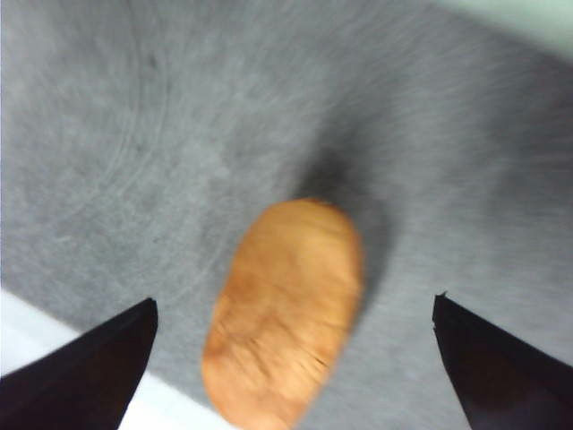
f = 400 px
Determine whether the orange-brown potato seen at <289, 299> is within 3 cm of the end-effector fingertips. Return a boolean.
True
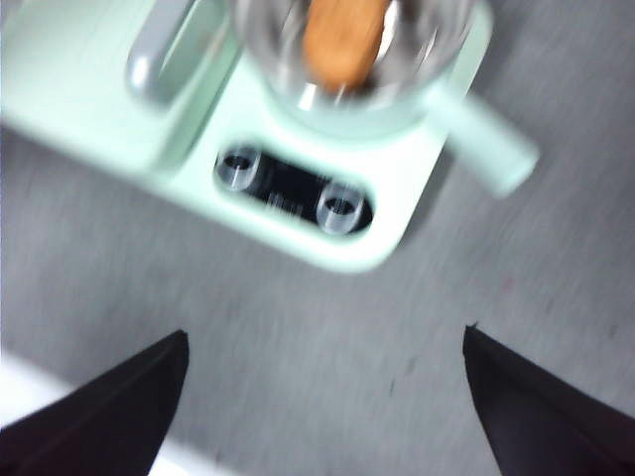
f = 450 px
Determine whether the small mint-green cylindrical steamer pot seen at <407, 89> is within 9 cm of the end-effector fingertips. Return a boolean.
False
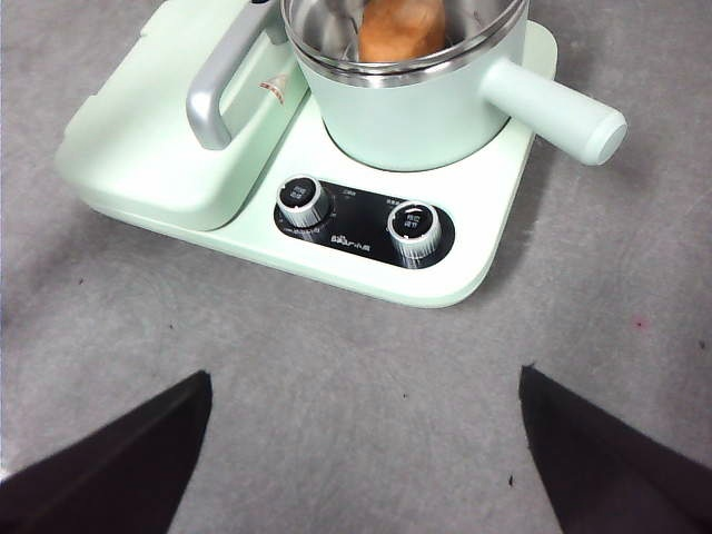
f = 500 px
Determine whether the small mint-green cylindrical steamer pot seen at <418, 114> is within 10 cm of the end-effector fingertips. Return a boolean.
False
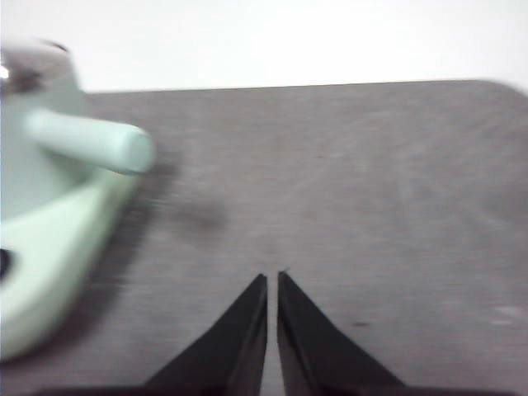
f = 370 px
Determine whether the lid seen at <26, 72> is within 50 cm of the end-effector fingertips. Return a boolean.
True
